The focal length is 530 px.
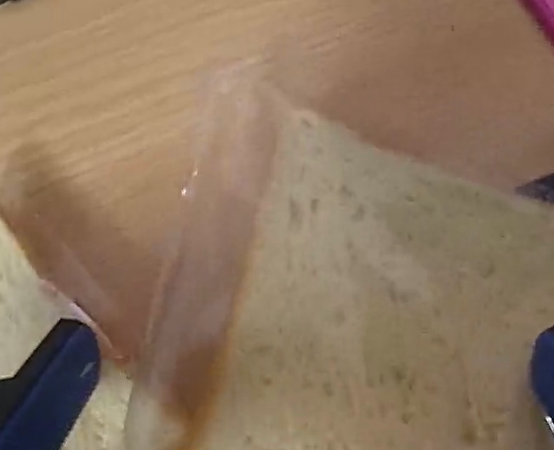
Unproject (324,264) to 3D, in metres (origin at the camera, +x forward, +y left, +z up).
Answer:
(0.110, -0.010, -0.008)

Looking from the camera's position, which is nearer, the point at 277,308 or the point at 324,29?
the point at 277,308

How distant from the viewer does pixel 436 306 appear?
4.40 inches

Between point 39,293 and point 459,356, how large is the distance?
101mm

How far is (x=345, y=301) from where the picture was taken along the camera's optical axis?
0.109 metres

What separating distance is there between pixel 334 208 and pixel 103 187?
2.88 inches

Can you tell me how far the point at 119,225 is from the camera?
0.476 feet

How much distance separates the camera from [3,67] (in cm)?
16.0

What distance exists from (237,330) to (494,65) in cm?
12.6

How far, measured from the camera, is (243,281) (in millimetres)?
107

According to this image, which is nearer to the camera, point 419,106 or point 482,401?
point 482,401

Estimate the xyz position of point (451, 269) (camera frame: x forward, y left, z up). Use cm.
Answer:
(11.5, -4.0, -1.1)

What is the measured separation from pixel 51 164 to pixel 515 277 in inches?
5.32

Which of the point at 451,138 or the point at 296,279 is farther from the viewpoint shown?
the point at 451,138

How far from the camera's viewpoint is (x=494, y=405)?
0.108 metres

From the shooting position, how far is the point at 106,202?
0.482 feet

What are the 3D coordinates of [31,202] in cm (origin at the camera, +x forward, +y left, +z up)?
(14.7, 7.5, 0.5)

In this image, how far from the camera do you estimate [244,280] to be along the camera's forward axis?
0.107 m

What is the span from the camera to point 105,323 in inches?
5.39

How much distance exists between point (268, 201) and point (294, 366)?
35 mm

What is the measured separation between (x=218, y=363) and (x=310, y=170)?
0.046 metres
